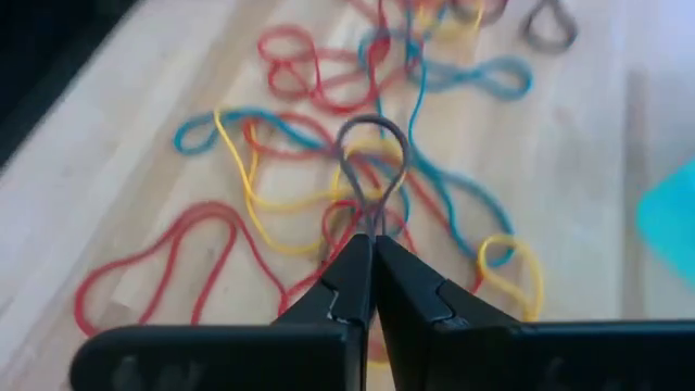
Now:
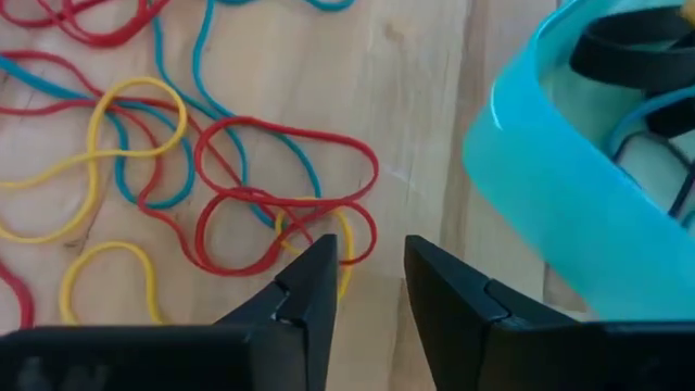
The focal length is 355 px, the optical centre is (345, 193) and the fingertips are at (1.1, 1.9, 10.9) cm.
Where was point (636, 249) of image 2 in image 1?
out of view
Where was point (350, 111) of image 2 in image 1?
[530, 176]
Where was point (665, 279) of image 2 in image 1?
out of view
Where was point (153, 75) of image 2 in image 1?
[376, 137]
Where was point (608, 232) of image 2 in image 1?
out of view
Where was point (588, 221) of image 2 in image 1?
out of view
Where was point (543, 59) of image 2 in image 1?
out of view
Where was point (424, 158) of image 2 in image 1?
[599, 220]
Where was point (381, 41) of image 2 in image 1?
[552, 126]
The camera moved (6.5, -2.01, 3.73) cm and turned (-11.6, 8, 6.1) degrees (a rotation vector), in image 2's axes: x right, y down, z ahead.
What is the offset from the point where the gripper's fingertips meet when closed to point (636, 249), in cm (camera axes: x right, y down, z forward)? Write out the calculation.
Match in image 1: out of view, so can't triangulate
Depth by eye ~ 9.5 cm
Right of the camera = (x - centre x) * depth / focal length = (636 - 345) * 9.5 / 355 = 7.8 cm
Down from the camera = (y - centre y) * depth / focal length = (249 - 193) * 9.5 / 355 = 1.5 cm
From the fingertips = (right, down, depth) - fingertips = (7.8, 1.5, 9.5) - (1.1, 1.9, 10.9) = (6.7, -0.4, -1.4) cm
Between the fingers? no
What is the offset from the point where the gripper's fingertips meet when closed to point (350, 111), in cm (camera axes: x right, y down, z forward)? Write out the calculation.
Match in image 1: (530, 176)
Lens distortion: small
With the camera's turn undone = (530, 176) rotated by (11.6, -8, -6.1) degrees = (470, 89)
Disparity in x = 470 - 350 = 120 px
Pixels from centre = 470 - 345 = 125 px
Depth = (focal length * move right - pixels from centre * move ahead) / disparity = (355 * 6.5 - 125 * 3.73) / 120 = (2307.5 - 466.25) / 120 = 1841.25 / 120 = 15.3 cm
Right of the camera = (x - centre x) * depth / focal length = (350 - 345) * 15.3 / 355 = 0.2 cm
Down from the camera = (y - centre y) * depth / focal length = (111 - 193) * 15.3 / 355 = -3.5 cm
From the fingertips = (right, down, depth) - fingertips = (0.2, -3.5, 15.3) - (1.1, 1.9, 10.9) = (-0.9, -5.4, 4.4) cm
Between the fingers? no
